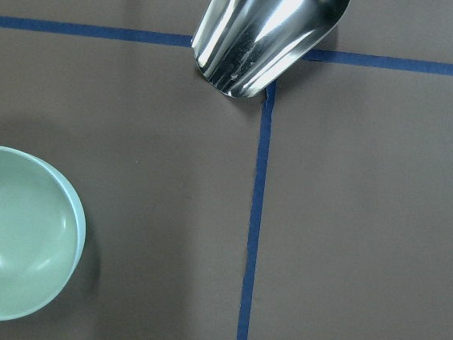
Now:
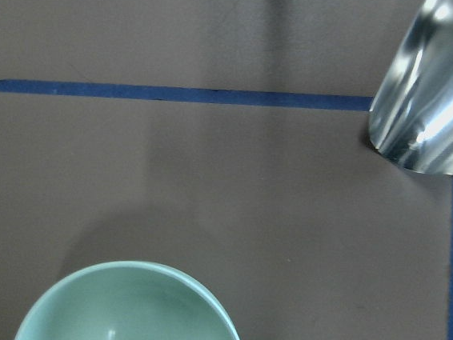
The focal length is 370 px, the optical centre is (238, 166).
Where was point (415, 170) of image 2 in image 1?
[229, 94]
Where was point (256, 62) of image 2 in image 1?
[117, 4]
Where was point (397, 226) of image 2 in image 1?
[219, 138]
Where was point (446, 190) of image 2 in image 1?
[258, 112]
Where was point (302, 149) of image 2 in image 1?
[150, 75]
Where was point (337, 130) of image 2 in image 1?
[178, 62]
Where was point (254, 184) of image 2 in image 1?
[112, 101]
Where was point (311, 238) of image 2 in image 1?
[155, 145]
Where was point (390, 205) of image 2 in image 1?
[214, 122]
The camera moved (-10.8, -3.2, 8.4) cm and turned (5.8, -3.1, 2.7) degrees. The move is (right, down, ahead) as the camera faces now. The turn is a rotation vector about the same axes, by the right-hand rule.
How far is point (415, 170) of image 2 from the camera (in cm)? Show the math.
In image 1: (229, 94)
Lens distortion: small
With the camera's turn undone = (229, 94) rotated by (-5.8, 3.1, -2.7) degrees = (247, 132)
Shift in x = 247 - 415 = -168 px
Pixels from centre = 247 - 238 = 9 px
Depth = (focal length · move right - pixels from centre · move ahead) / shift = (370 · (-10.8) - 9 · 8.4) / (-168) = (-3996 - 75.6) / (-168) = -4071.6 / (-168) = 24.2 cm
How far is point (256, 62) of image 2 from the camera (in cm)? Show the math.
In image 1: (117, 4)
Lens distortion: small
With the camera's turn undone = (117, 4) rotated by (-5.8, 3.1, -2.7) degrees = (137, 54)
Shift in x = 137 - 256 = -119 px
Pixels from centre = 137 - 238 = -101 px
Depth = (focal length · move right - pixels from centre · move ahead) / shift = (370 · (-10.8) - (-101) · 8.4) / (-119) = (-3996 - (-848.4)) / (-119) = -3147.6 / (-119) = 26.5 cm
